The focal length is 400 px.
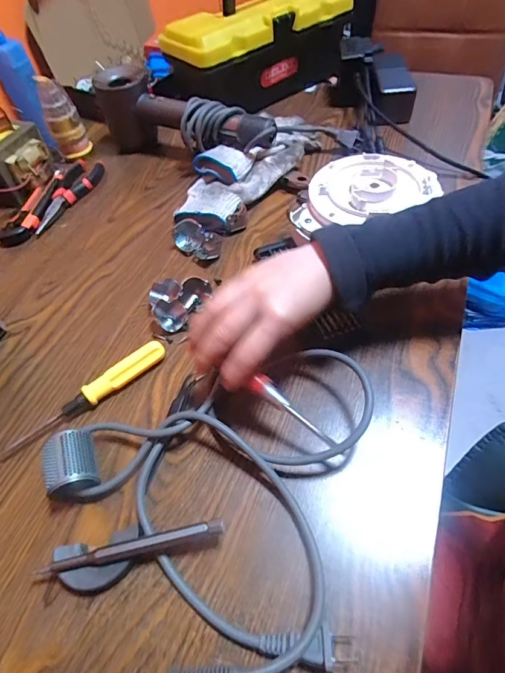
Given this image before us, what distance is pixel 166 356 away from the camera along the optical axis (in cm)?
39.5

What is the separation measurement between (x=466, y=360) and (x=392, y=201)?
37.45 inches

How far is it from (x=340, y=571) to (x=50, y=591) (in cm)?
20.7

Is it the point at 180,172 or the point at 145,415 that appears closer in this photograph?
the point at 145,415

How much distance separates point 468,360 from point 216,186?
100.3 cm

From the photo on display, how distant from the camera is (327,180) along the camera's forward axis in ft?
1.460

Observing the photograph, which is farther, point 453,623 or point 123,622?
point 453,623

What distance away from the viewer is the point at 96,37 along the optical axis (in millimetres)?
691

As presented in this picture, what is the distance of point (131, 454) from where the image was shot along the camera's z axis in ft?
1.112

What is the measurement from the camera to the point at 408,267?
0.312m

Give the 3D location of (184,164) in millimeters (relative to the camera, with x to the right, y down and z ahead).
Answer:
(-101, -255, 590)

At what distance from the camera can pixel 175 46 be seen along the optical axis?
582 millimetres

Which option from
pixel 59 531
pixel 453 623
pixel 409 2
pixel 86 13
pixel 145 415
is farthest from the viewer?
pixel 409 2

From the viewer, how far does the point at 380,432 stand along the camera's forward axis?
1.139 ft

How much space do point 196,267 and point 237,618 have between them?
0.340 m

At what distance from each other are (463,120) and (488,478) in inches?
21.20

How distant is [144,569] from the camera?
285 millimetres

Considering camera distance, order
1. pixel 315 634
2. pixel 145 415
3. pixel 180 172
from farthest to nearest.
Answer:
pixel 180 172 > pixel 145 415 > pixel 315 634

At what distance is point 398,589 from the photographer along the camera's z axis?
272 mm

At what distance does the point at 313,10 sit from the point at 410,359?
21.79 inches

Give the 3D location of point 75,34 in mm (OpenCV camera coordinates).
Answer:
(-295, -505, 663)

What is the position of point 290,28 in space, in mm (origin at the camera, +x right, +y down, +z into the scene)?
(58, -464, 599)

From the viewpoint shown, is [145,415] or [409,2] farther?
[409,2]
